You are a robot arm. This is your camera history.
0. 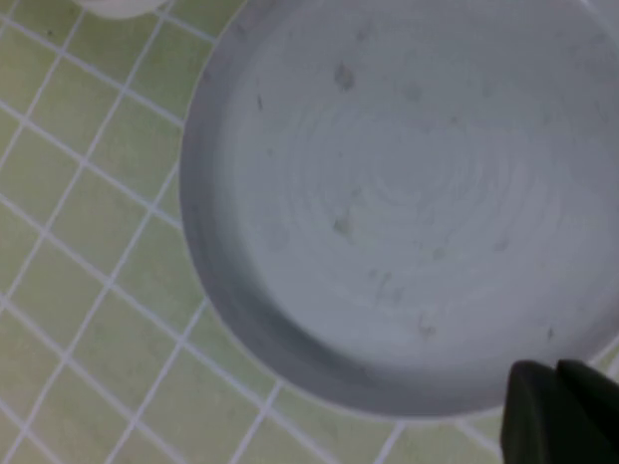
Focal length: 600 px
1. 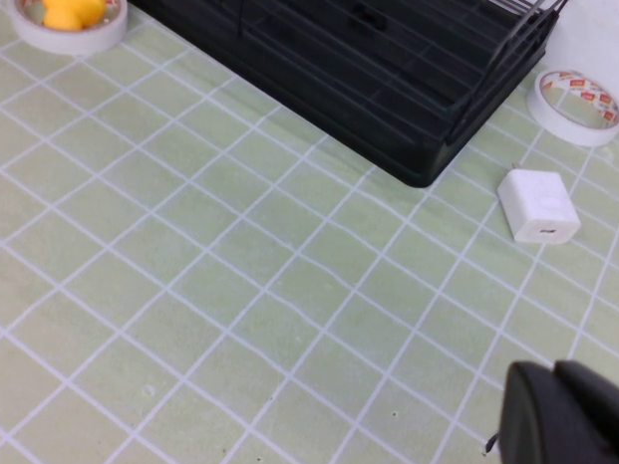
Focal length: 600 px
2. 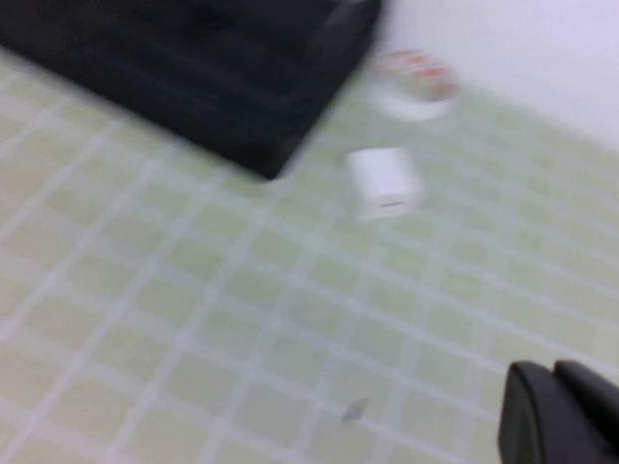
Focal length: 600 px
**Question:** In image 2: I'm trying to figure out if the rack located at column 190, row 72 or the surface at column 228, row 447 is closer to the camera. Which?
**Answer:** The surface at column 228, row 447.

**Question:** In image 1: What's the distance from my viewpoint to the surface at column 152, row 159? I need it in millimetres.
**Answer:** 443 millimetres.

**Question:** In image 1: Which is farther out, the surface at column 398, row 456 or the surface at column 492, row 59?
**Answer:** The surface at column 492, row 59.

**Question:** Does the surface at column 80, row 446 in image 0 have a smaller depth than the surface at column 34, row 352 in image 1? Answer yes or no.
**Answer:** Yes.

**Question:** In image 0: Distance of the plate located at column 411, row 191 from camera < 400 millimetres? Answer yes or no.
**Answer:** Yes.

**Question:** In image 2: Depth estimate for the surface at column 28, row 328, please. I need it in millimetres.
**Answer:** 365 millimetres.

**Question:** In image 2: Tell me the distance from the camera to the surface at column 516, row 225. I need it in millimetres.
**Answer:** 536 millimetres.

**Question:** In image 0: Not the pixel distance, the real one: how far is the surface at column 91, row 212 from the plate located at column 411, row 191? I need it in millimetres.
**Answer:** 157 millimetres.

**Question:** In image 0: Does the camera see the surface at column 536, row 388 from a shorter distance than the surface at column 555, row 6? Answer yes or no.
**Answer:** Yes.

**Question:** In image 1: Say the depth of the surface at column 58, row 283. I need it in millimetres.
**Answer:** 368 millimetres.

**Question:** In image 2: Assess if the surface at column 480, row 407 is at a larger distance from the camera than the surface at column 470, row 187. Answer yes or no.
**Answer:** No.

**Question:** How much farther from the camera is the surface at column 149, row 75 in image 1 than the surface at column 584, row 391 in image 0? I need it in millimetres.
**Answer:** 396 millimetres.

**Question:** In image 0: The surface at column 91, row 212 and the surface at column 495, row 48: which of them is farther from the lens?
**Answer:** The surface at column 91, row 212.

